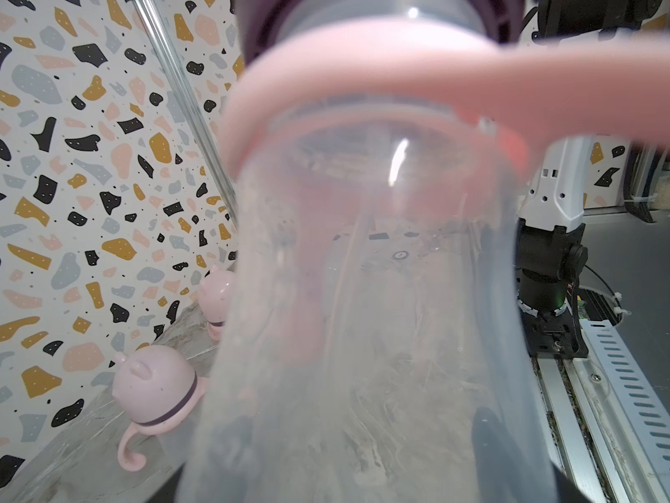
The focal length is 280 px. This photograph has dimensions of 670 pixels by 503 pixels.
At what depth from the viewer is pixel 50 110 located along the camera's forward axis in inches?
21.32

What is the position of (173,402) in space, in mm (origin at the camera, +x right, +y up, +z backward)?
(-162, -144, -293)

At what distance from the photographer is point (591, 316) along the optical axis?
1.332 feet

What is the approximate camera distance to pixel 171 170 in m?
0.744

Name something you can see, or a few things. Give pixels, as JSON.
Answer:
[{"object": "bottle", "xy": [372, 305]}]

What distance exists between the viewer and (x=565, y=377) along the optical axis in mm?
347

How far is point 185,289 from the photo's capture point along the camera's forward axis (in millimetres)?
761

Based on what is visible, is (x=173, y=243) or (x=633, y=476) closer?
(x=633, y=476)

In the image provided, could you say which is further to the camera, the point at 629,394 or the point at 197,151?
the point at 197,151

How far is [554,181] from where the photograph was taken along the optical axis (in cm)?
32.0

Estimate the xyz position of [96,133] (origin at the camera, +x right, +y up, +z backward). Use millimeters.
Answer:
(-468, 219, -603)

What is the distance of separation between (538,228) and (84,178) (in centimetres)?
78.4

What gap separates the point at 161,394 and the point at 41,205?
45.3 centimetres

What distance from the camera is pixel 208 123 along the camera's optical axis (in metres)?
0.816

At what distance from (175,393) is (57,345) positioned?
397mm

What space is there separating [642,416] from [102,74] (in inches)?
40.19

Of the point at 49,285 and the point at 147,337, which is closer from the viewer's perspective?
the point at 49,285

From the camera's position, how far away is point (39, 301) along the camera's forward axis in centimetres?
51.1
